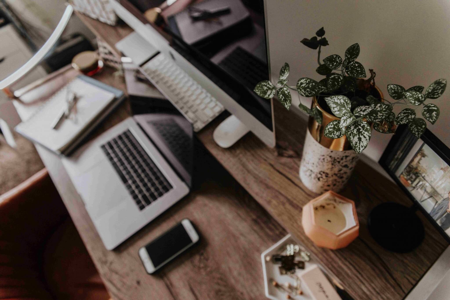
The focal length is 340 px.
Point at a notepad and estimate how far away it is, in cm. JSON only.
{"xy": [78, 117], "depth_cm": 87.6}
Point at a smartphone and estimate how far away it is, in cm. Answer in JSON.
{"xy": [168, 246], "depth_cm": 69.4}
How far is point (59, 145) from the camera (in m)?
0.83
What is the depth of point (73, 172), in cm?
81.1
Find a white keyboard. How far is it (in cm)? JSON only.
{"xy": [183, 91], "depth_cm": 76.3}
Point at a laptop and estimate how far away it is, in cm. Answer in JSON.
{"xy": [133, 172], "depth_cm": 79.2}
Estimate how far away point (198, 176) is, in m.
0.77
